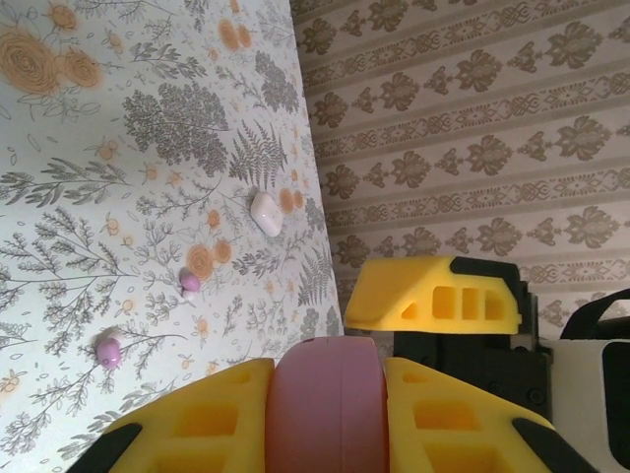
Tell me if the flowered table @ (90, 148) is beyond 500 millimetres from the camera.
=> no
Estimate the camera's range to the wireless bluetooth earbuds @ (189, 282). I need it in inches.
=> 14.8
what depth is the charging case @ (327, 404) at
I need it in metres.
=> 0.068
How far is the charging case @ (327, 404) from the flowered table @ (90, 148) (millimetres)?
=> 321
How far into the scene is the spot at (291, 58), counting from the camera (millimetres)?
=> 664
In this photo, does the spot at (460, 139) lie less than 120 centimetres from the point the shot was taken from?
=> yes
